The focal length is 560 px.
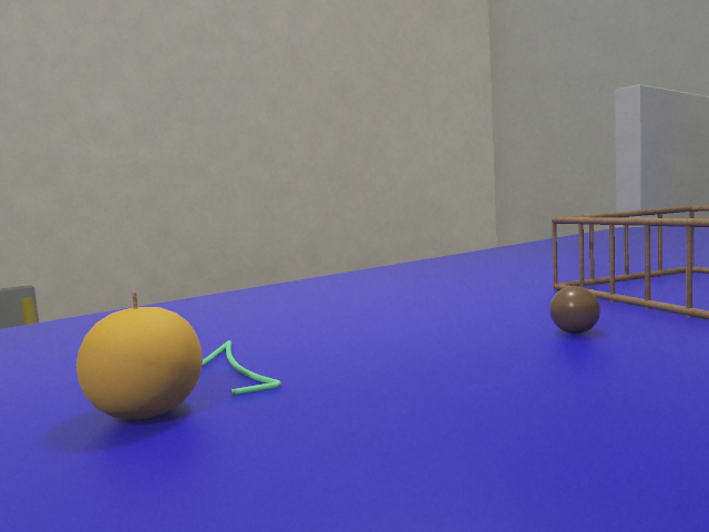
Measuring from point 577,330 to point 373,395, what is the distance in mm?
203

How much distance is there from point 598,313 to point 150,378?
347 mm

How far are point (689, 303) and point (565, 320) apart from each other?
0.436ft

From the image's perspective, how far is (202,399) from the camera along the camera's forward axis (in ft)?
1.198

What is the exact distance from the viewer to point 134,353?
0.309 meters

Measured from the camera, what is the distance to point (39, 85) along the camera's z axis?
89.96 inches

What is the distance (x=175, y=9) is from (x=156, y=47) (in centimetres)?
21.1

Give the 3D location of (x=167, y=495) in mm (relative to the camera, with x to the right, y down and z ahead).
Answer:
(-82, 100, 243)

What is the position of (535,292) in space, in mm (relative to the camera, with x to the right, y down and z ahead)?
(219, 31, 673)

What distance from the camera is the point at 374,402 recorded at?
0.339 m

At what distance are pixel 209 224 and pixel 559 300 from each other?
248.1 cm

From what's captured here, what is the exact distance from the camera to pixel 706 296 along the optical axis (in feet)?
1.913

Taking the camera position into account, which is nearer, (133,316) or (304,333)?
(133,316)

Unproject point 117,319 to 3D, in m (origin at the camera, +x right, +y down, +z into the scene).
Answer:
(-0.137, 0.031, 0.323)

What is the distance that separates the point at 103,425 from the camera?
33.2 centimetres

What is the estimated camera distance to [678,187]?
5.585ft

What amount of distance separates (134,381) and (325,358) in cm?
16.7

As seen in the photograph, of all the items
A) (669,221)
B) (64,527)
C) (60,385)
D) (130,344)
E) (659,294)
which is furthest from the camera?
(659,294)

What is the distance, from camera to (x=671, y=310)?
0.513 meters

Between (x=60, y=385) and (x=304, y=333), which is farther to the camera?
(x=304, y=333)

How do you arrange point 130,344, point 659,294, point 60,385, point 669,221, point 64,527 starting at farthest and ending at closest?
1. point 659,294
2. point 669,221
3. point 60,385
4. point 130,344
5. point 64,527

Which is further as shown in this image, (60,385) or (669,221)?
(669,221)

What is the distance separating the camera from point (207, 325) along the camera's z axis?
0.603 meters
